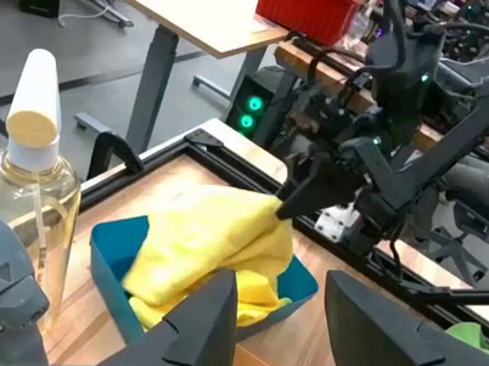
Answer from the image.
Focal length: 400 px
Query: How far must I translate sideways so my jaws align with the blue bin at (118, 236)? Don't use digits.
Result: seventeen centimetres to the left
Query: Should the jaws be shifted right to match up with the yellow towel at (218, 230)?
Result: no
Query: Report the distance the yellow towel at (218, 230) lies ahead of the fingertips along the gripper's heading. Don't use digits.
Result: thirty-three centimetres
Query: how far forward must the claw go to be level with the blue bin
Don't use digits.
Result: thirty-four centimetres
